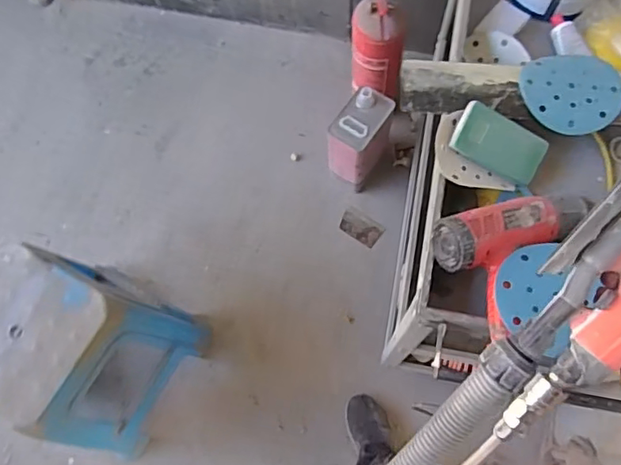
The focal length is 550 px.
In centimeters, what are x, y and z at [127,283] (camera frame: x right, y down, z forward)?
(-44.7, 12.6, 134.2)

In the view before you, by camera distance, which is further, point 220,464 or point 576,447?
point 220,464

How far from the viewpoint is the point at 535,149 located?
2.531 ft

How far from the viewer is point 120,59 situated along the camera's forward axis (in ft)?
5.511

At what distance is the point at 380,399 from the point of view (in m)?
1.319

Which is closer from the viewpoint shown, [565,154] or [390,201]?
[565,154]

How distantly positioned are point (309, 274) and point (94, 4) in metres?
1.080

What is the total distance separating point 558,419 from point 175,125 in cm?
127.0

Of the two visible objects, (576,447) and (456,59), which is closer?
(456,59)

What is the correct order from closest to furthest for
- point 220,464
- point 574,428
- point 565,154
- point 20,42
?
point 565,154, point 574,428, point 220,464, point 20,42

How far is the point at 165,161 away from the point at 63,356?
29.65 inches

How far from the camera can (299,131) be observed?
157.7 centimetres

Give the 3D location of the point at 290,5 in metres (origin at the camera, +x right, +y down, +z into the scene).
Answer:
(-0.056, -0.636, 1.552)

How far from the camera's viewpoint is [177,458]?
1.320 meters

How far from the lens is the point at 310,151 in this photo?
1.556m

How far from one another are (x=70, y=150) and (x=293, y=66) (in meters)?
0.689

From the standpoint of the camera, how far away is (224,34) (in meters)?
1.666

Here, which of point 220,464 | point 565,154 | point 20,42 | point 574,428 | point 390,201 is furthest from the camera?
point 20,42

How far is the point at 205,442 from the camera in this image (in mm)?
1330

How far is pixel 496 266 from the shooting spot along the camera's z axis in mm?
683

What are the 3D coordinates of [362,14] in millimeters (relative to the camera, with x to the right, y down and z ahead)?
(120, -502, 1278)

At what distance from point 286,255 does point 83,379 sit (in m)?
0.625

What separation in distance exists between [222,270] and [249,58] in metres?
0.642
